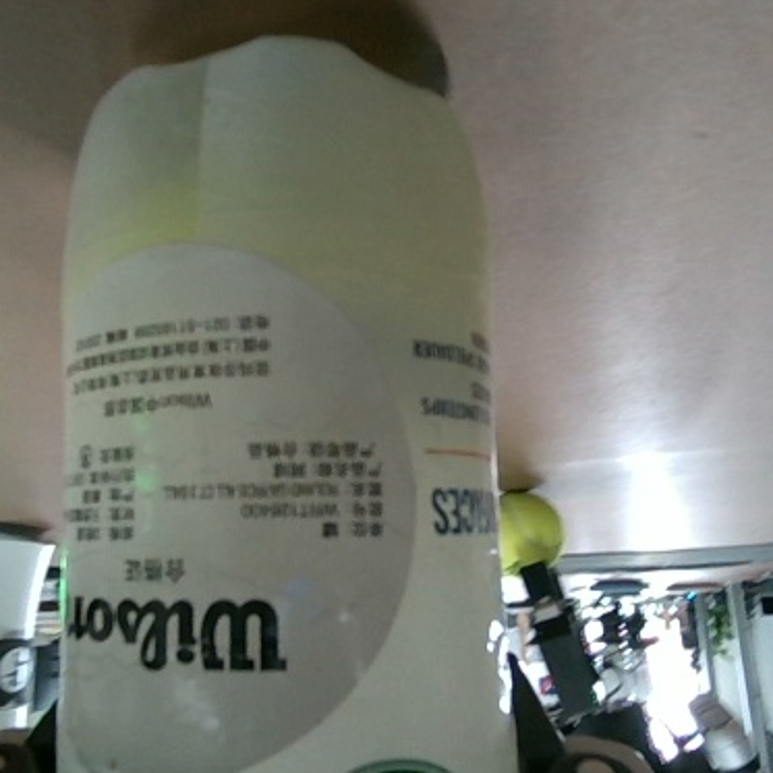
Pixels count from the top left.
[request] Fingertips: closer than 60 mm to the can near x=276, y=479?
[reply] no
